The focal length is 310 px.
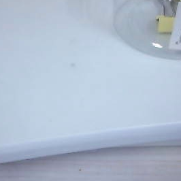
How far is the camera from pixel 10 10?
10.69 inches

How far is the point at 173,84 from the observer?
20.5cm

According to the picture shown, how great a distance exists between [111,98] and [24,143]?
6.1cm

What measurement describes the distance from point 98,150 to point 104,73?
0.203 feet

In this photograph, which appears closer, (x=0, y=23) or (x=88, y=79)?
(x=88, y=79)

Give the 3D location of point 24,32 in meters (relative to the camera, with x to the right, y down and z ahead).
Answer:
(-0.053, -0.046, 0.249)

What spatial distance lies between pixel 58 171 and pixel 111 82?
77mm

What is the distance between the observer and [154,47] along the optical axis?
0.22m

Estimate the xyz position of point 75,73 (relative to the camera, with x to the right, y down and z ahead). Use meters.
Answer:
(-0.010, -0.012, 0.215)

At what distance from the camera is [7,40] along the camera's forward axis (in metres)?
0.24

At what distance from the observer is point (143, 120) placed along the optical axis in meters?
0.18

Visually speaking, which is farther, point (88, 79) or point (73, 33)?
point (73, 33)

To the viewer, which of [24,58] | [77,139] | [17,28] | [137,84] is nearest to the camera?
[77,139]

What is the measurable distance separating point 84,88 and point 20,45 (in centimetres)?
6.7

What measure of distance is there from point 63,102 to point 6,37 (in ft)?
0.28

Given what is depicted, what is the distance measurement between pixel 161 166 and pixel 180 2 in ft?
0.38

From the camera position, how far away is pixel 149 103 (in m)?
0.20

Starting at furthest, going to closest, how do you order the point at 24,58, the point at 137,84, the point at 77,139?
the point at 24,58
the point at 137,84
the point at 77,139

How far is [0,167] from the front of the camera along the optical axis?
22.9 cm

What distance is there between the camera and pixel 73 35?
0.24 metres

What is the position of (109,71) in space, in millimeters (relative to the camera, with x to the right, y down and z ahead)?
(14, -13, 215)

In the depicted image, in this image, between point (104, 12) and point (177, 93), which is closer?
point (177, 93)

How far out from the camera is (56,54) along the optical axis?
9.04 inches
